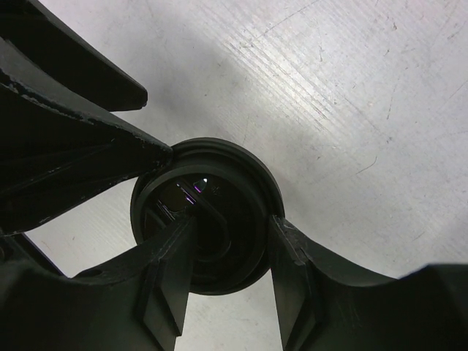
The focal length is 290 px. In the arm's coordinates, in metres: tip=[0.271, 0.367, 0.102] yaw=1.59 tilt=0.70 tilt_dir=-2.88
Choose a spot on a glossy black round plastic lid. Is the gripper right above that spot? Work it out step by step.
Glossy black round plastic lid: pixel (216, 183)
Where the gripper would land: (226, 210)
Gap right in the picture ≈ -0.005 m
Gap up in the picture ≈ 0.015 m
Picture right, in the arm's axes = (cos(yaw), sin(yaw)) = (cos(1.59), sin(1.59)) = (-0.019, 1.000)
Picture up, in the arm's axes = (-sin(yaw), cos(yaw)) = (-1.000, -0.019)
Move = gap right × picture right + gap up × picture up = -0.005 × (-0.019, 1.000) + 0.015 × (-1.000, -0.019) = (-0.015, -0.005) m
Goal = tip + move = (0.271, 0.367) + (-0.015, -0.005) = (0.256, 0.362) m
Distance to move = √((-0.015)² + (-0.005)²) = 0.016 m
Lined up (within 0.02 m)? 0.016 < 0.02, so yes
